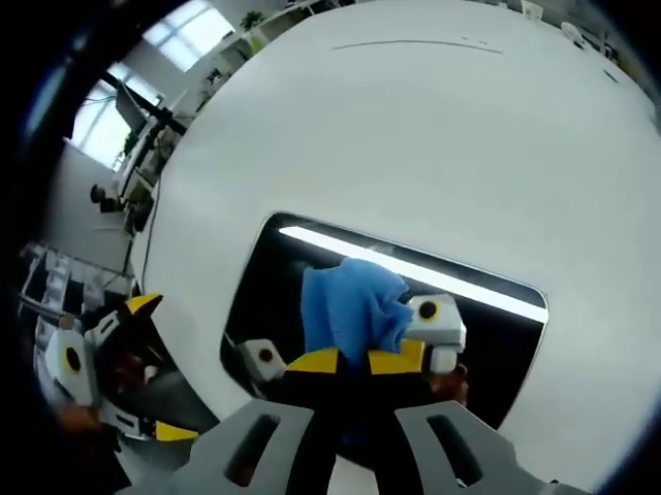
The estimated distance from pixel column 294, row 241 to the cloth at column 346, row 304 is 86 mm.
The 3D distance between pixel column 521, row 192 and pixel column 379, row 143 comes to 125 mm.
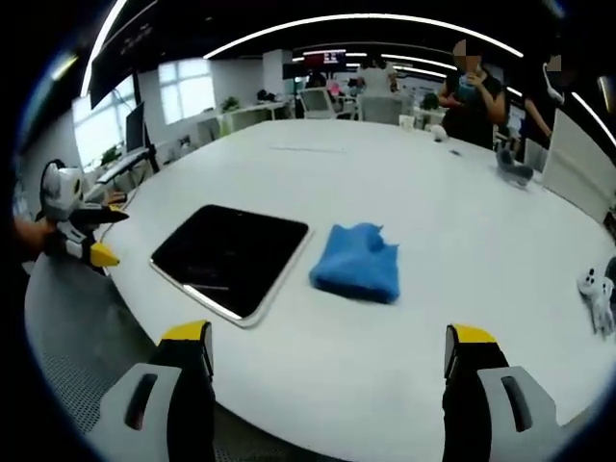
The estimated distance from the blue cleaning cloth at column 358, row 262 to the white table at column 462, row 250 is 164 mm.
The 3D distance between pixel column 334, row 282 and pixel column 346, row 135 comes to 676 mm.
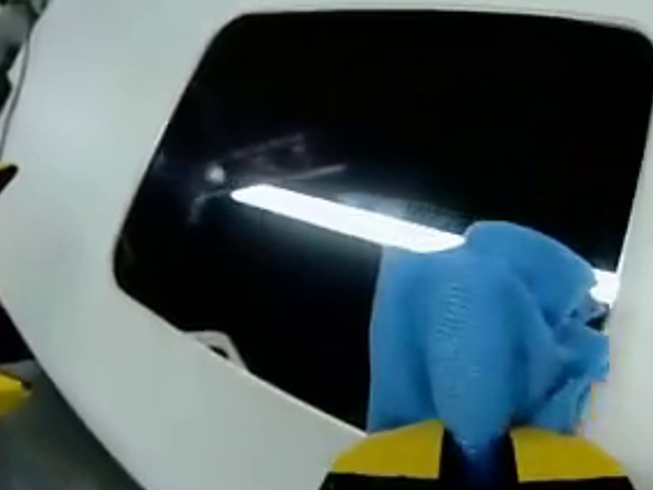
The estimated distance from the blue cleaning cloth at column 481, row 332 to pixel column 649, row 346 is 58 mm.
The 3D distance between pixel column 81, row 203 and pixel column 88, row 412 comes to 134 mm.
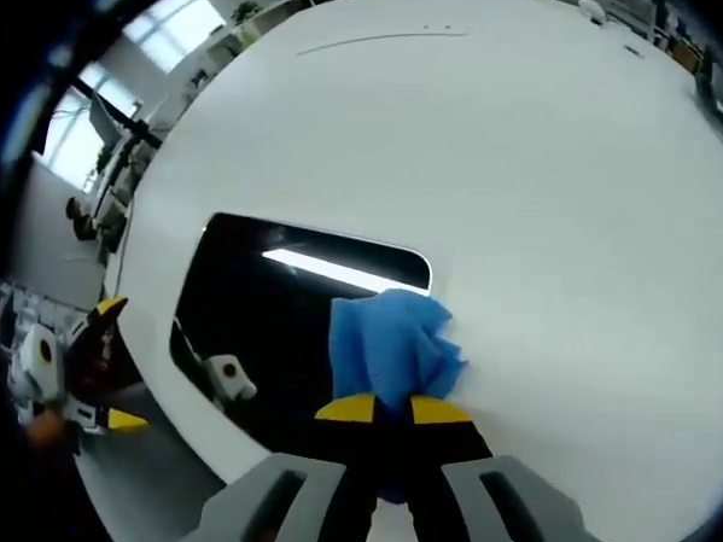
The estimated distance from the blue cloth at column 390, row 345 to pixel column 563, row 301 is 105 mm.
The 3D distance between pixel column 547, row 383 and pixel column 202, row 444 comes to 287 mm.
